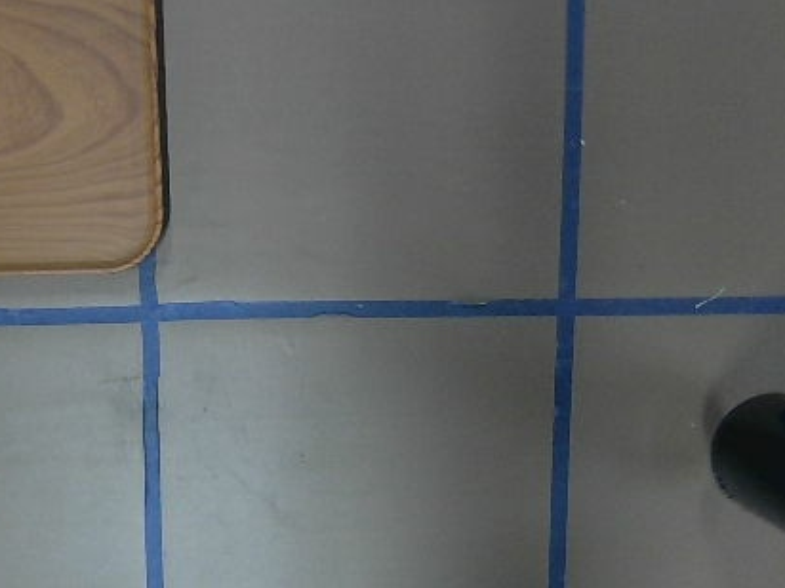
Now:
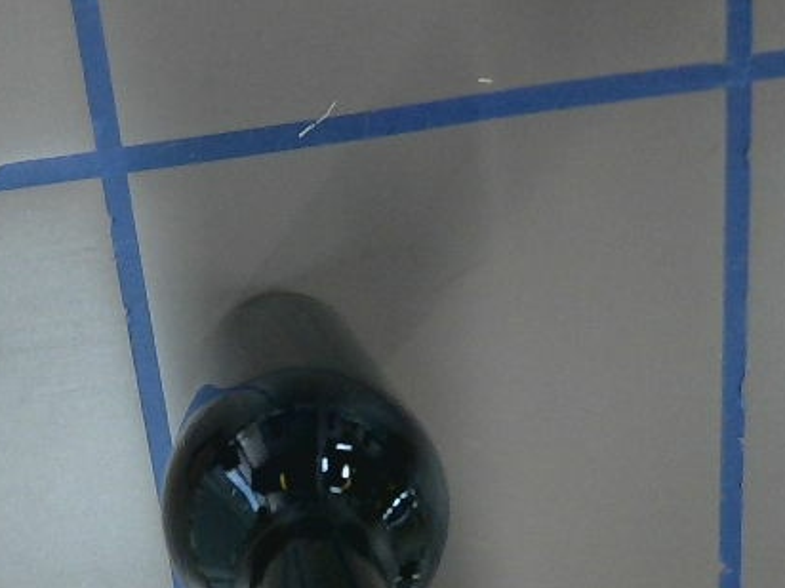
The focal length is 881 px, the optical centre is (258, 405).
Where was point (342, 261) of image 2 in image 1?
[710, 393]
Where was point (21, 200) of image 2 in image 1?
[500, 324]
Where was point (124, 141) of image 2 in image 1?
[577, 295]
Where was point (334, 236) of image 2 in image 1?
[708, 375]
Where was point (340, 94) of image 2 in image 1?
[726, 283]
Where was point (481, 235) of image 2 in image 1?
out of view
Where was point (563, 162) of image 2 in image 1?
out of view
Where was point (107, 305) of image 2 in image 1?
[543, 401]
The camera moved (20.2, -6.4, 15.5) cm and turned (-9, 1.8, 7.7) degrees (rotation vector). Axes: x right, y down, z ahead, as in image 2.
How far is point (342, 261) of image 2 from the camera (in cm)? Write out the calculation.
Match in image 1: (710, 393)
Lens distortion: small
Without the rotation = (710, 393) rotated by (9, -1.8, -7.7) degrees = (669, 195)
Parallax in x = 669 - 342 = 327 px
Pixels from centre = 669 - 258 = 411 px
Depth = (focal length * move right - pixels from centre * move ahead) / parallax = (881 * 20.2 - 411 * 15.5) / 327 = (17796.2 - 6370.5) / 327 = 11425.7 / 327 = 34.9 cm
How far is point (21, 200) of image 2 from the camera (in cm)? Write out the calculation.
Match in image 1: (500, 324)
Lens distortion: small
Without the rotation = (500, 324) rotated by (9, -1.8, -7.7) degrees = (455, 152)
Parallax in x = 455 - 21 = 434 px
Pixels from centre = 455 - 258 = 197 px
Depth = (focal length * move right - pixels from centre * move ahead) / parallax = (881 * 20.2 - 197 * 15.5) / 434 = (17796.2 - 3053.5) / 434 = 14742.7 / 434 = 34.0 cm
